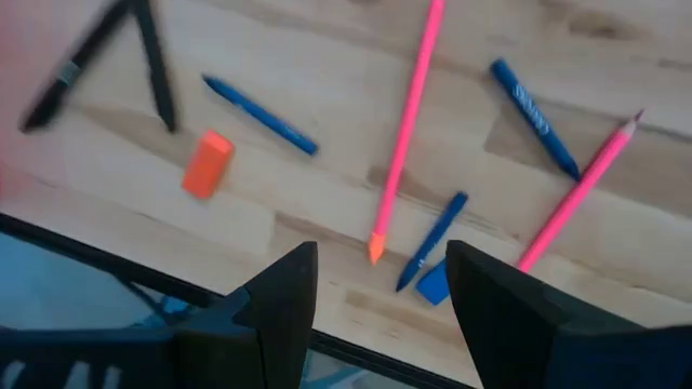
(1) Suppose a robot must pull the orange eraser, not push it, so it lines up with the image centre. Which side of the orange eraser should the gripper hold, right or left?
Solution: Right
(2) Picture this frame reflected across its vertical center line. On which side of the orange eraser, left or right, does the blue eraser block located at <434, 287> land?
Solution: Left
